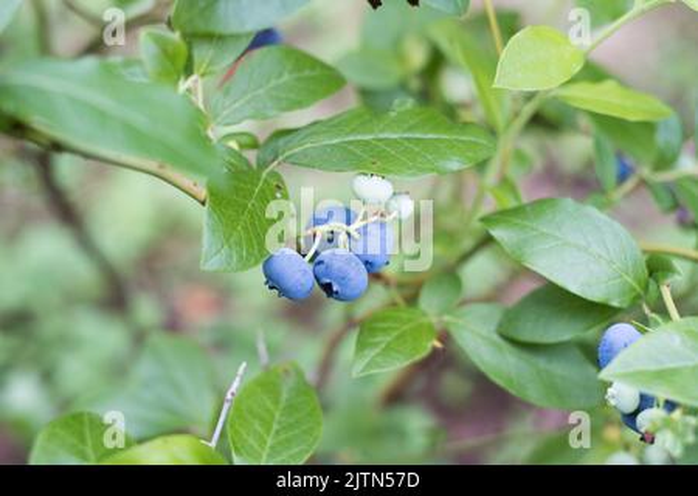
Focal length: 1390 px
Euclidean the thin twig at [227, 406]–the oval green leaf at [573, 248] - 9 centimeters.
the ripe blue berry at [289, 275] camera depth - 32 centimeters.
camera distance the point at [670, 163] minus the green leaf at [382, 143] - 10 centimeters.
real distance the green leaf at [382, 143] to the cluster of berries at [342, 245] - 3 centimeters.
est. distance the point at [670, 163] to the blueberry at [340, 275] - 15 centimeters.
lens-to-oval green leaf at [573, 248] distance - 35 centimeters.
